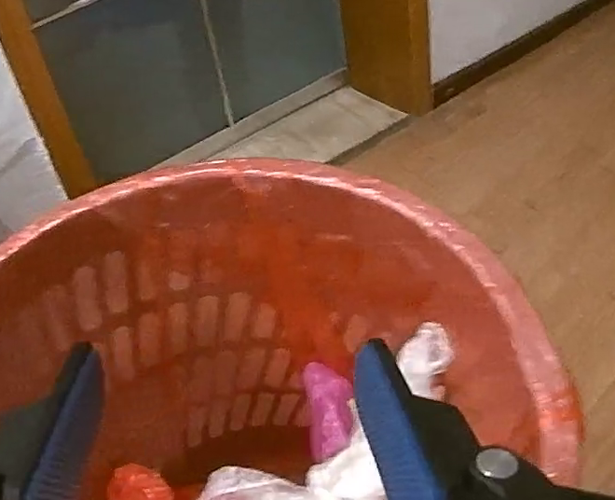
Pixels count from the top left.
Relative to the camera, is the red plastic basket at (x=196, y=202) nearer than point (x=560, y=74)? Answer yes or no.
Answer:
Yes
How much distance lies between point (x=229, y=34) and point (x=560, y=74), point to point? Use a full sentence.
Answer:
Point (x=229, y=34) and point (x=560, y=74) are 3.7 feet apart.
Can you tell if point (x=214, y=54) is closer to the camera than point (x=410, y=262)? Answer yes or no.
Answer:
No
So how far is point (x=303, y=90) from the red plastic basket at (x=196, y=202)? Use a full sentence.
Answer:
Point (x=303, y=90) and the red plastic basket at (x=196, y=202) sit about 4.9 feet from each other.
